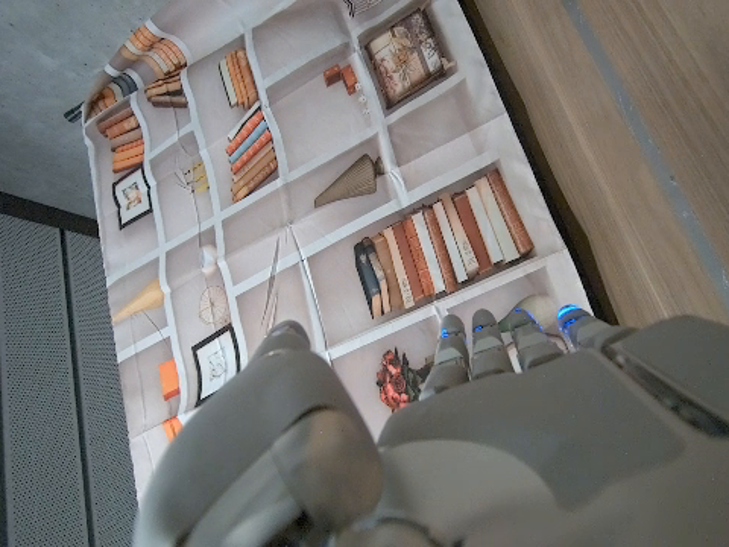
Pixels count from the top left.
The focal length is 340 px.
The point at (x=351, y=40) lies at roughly 65.6 cm from the camera.
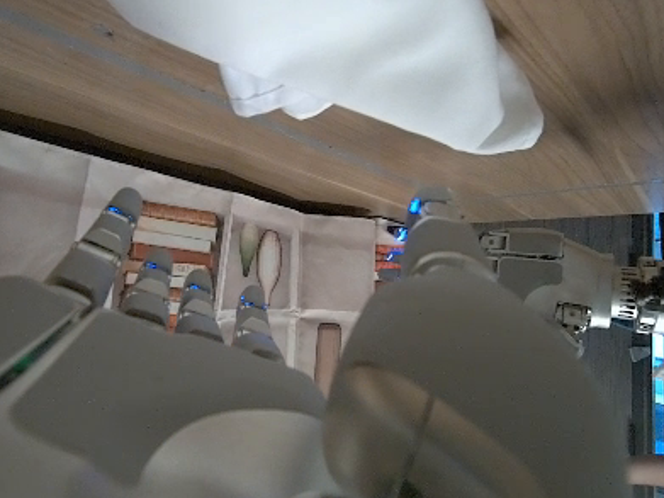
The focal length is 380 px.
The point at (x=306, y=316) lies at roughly 74.9 cm from the camera.
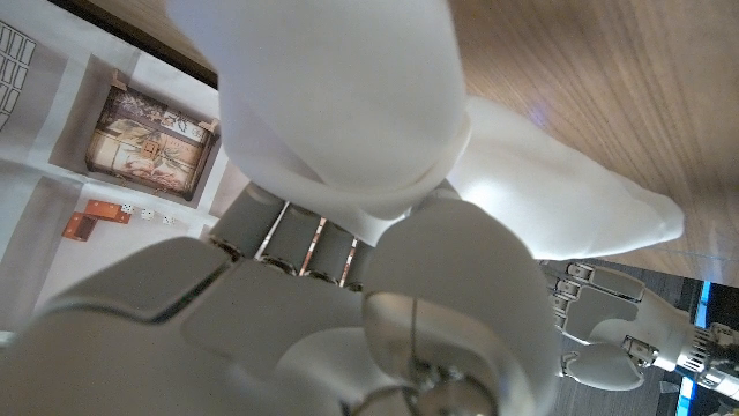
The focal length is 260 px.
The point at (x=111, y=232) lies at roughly 37.7 cm from the camera.
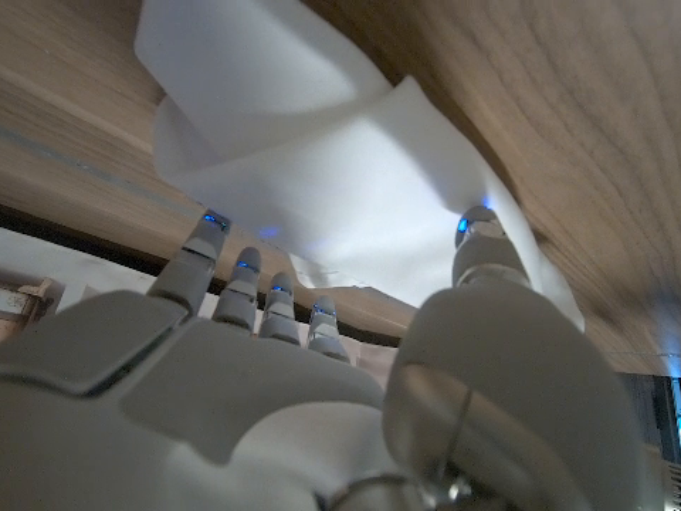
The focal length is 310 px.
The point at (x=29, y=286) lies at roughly 37.1 cm from the camera.
